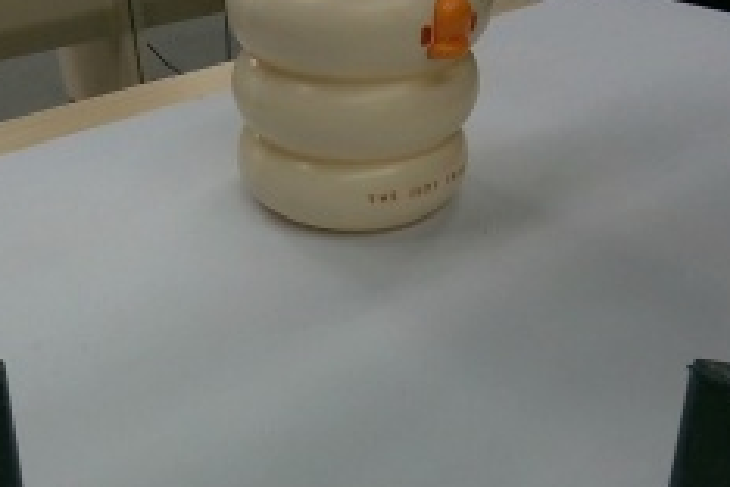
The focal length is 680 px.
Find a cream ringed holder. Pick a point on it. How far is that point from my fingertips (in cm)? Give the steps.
Where the fingertips would meet: pixel (347, 379), depth ~ 11.4 cm
Cream ringed holder: pixel (363, 120), depth ~ 25.2 cm
Ahead = object depth - fingertip depth = 25.2 - 11.4 = 13.8 cm
Right of the fingertips ~ 1.8 cm
Down from the fingertips ~ -8.7 cm
Distance = sqrt(ahead**2 + right**2 + down**2) = sqrt(13.8**2 + 1.8**2 + (-8.7)**2) = 16.4 cm
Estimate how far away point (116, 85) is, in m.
1.853
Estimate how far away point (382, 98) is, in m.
0.249
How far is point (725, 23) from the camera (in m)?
0.491
